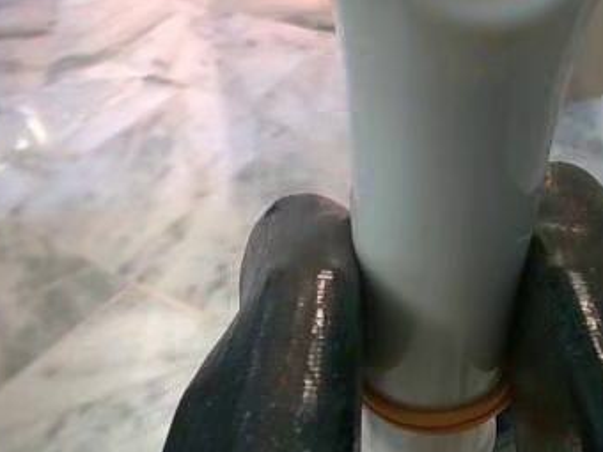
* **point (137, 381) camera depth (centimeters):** 101.3
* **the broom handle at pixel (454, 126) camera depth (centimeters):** 6.3
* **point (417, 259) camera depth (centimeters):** 7.4
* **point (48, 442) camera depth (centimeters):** 97.6
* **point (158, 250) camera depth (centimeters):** 119.6
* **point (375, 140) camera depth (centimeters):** 6.9
